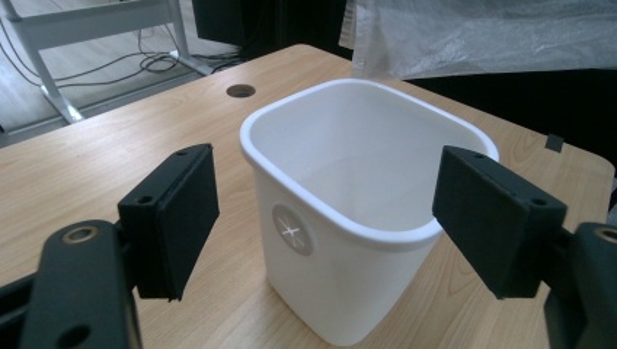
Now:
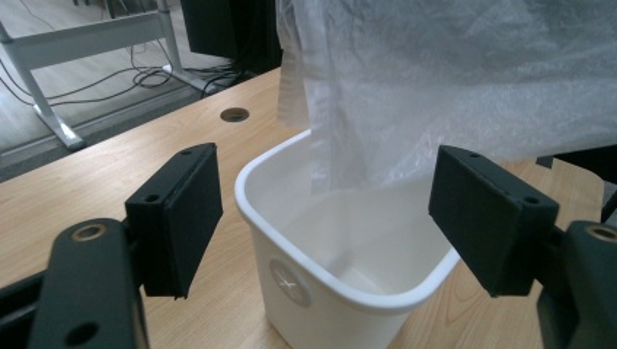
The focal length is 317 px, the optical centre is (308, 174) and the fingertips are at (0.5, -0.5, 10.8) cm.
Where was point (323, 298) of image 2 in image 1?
[328, 239]
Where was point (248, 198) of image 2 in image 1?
[254, 143]
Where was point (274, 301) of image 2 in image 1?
[275, 258]
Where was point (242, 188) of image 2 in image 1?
[247, 132]
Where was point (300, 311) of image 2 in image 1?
[302, 262]
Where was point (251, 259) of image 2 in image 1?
[253, 225]
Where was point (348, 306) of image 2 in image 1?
[353, 241]
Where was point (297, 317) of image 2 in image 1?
[299, 270]
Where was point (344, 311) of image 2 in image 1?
[348, 252]
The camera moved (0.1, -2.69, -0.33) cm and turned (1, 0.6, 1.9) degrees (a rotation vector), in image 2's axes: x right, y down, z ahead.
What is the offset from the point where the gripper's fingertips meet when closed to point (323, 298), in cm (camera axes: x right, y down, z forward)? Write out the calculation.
In image 1: (328, 239)
Lens distortion: small
Corrected for the turn = (328, 239) rotated by (-1, -0.6, -1.9) degrees = (327, 244)
Disparity in y = 244 - 298 = -54 px
Pixels from centre = 244 - 174 = 70 px
Depth = (focal length × move down - pixels from centre × move ahead) / disparity = (317 × (-2.69) - 70 × (-0.33)) / (-54) = (-852.73 - (-23.1)) / (-54) = -829.63 / (-54) = 15.4 cm
Right of the camera = (x - centre x) × depth / focal length = (323 - 308) × 15.4 / 317 = 0.7 cm
Down from the camera = (y - centre y) × depth / focal length = (298 - 174) × 15.4 / 317 = 6.0 cm
From the fingertips = (right, down, depth) - fingertips = (0.7, 6.0, 15.4) - (0.5, -0.5, 10.8) = (0.2, 6.5, 4.6) cm
Is that point where the fingertips would close? no
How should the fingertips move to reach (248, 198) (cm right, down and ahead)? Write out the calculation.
In image 1: (254, 143)
Lens distortion: small
Corrected for the turn = (254, 143) rotated by (-1, -0.6, -1.9) degrees = (250, 150)
Disparity in y = 150 - 198 = -48 px
Pixels from centre = 150 - 174 = -24 px
Depth = (focal length × move down - pixels from centre × move ahead) / disparity = (317 × (-2.69) - (-24) × (-0.33)) / (-48) = (-852.73 - 7.92) / (-48) = -860.65 / (-48) = 17.9 cm
Right of the camera = (x - centre x) × depth / focal length = (248 - 308) × 17.9 / 317 = -3.4 cm
Down from the camera = (y - centre y) × depth / focal length = (198 - 174) × 17.9 / 317 = 1.4 cm
From the fingertips = (right, down, depth) - fingertips = (-3.4, 1.4, 17.9) - (0.5, -0.5, 10.8) = (-3.9, 1.9, 7.1) cm
Is that point where the fingertips would close? no
